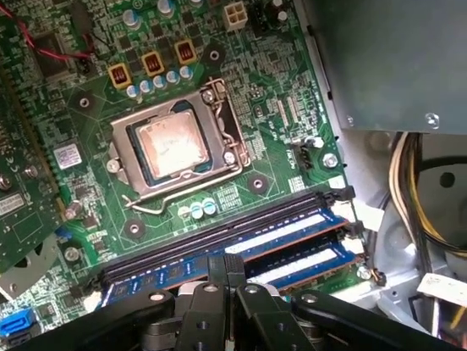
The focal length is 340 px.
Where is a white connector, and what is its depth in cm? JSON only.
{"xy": [234, 13], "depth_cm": 16.6}
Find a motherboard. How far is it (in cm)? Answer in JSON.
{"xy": [123, 108], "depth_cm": 18.2}
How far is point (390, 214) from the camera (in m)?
0.207
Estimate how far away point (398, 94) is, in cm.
13.7
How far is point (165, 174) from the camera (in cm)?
18.3
